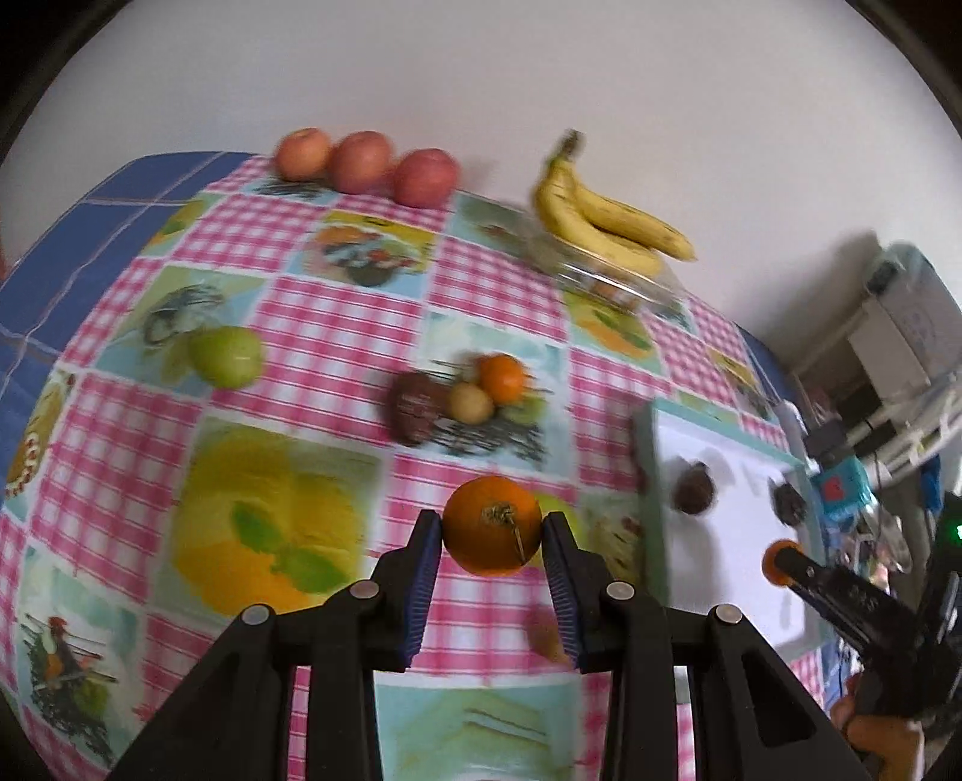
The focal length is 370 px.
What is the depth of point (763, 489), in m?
0.311
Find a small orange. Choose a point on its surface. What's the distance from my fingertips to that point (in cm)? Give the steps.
Where the fingertips would meet: pixel (485, 517), depth ~ 13.1 cm
Small orange: pixel (502, 378), depth ~ 22.4 cm
Ahead = object depth - fingertip depth = 22.4 - 13.1 = 9.3 cm
Right of the fingertips ~ 1.0 cm
Down from the fingertips ~ -6.1 cm
Distance = sqrt(ahead**2 + right**2 + down**2) = sqrt(9.3**2 + 1.0**2 + (-6.1)**2) = 11.2 cm
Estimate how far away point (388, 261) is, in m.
0.276
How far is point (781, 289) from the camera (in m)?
0.459
